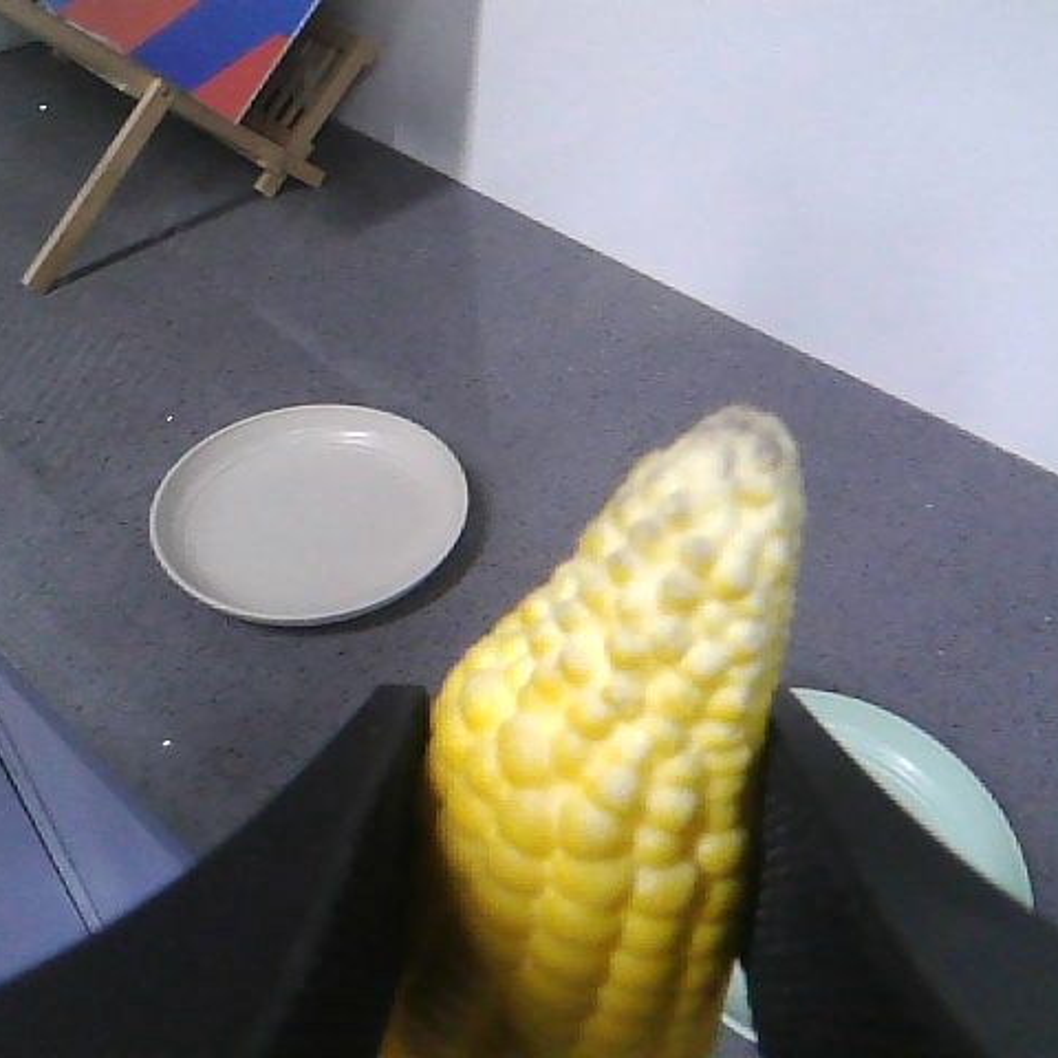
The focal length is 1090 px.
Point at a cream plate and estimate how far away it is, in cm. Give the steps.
Position in the image: (305, 516)
Edges: (150, 515), (463, 515)
Span in the image = 463 − 150 = 313 px
True span ≈ 19.9 cm
Distance from the camera = focal length × true span / span in the image = 1090 × 19.9 / 313 = 69.3 cm
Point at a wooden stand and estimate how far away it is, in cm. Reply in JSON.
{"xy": [325, 60], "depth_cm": 107.2}
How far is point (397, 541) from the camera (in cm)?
72.4
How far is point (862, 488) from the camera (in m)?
0.800
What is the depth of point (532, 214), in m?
1.064
